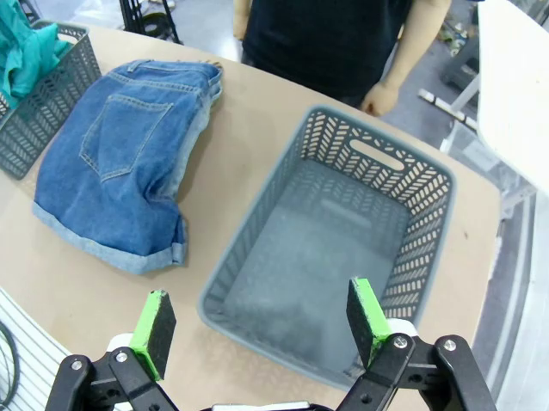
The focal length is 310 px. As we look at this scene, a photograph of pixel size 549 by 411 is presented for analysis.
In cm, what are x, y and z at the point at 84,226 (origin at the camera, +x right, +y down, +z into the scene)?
(-25.3, 2.7, 36.3)

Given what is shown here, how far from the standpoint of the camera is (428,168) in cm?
38.8

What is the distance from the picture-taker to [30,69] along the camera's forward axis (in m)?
0.345

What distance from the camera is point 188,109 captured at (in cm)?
39.4

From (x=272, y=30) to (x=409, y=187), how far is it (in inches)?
17.38

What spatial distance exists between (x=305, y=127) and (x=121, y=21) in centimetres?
204.5

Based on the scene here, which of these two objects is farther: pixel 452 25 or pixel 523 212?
pixel 452 25

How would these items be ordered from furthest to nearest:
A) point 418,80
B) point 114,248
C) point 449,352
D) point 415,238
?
point 418,80 → point 415,238 → point 114,248 → point 449,352

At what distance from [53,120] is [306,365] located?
1.923 ft

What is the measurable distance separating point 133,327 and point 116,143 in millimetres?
255

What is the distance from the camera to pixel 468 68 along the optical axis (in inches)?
70.47

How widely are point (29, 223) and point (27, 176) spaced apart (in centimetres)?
9.8

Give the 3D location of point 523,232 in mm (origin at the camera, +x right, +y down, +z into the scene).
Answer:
(1551, 156, 1498)

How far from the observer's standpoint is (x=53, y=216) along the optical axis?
37.4cm

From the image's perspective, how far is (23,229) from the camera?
1.377 feet

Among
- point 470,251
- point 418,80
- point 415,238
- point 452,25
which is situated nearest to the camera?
point 415,238

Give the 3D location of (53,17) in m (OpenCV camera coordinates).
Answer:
(-1.801, -1.558, 1.743)

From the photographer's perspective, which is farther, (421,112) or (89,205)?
(421,112)

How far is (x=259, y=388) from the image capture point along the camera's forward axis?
37.2 cm

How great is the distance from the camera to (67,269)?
406mm

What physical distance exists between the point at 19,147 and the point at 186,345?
1.456 feet

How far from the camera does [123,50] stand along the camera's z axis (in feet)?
1.906

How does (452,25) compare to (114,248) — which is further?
(452,25)
